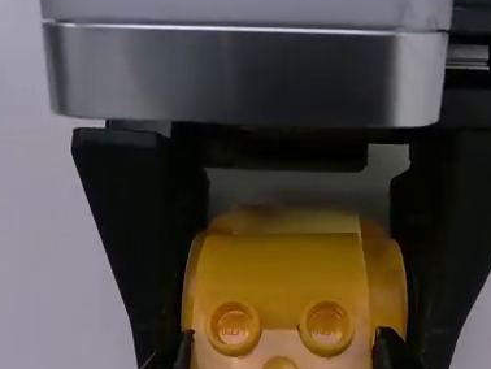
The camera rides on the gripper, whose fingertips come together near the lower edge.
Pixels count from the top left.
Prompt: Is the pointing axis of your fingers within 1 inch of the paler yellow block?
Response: yes

